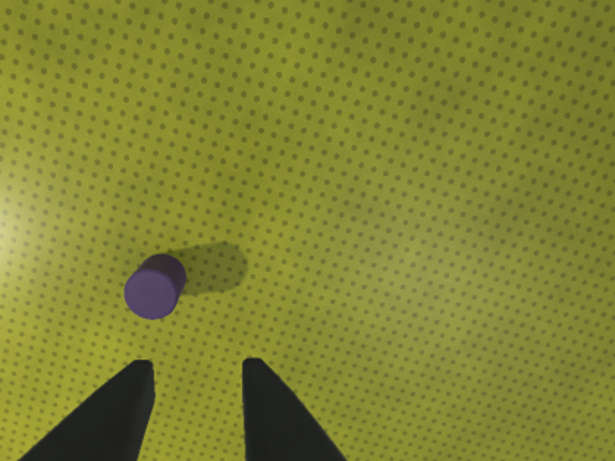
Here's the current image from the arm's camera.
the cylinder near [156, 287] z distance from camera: 24 cm
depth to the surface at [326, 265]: 29 cm
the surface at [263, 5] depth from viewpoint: 25 cm
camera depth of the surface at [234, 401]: 30 cm
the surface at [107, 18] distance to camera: 23 cm
